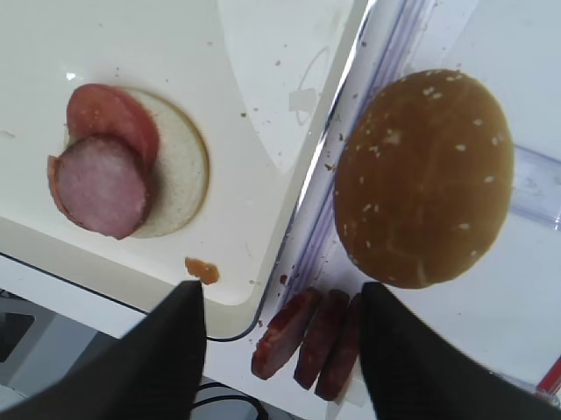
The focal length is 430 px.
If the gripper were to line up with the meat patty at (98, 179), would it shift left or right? Left.
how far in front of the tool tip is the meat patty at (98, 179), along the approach 124 mm.
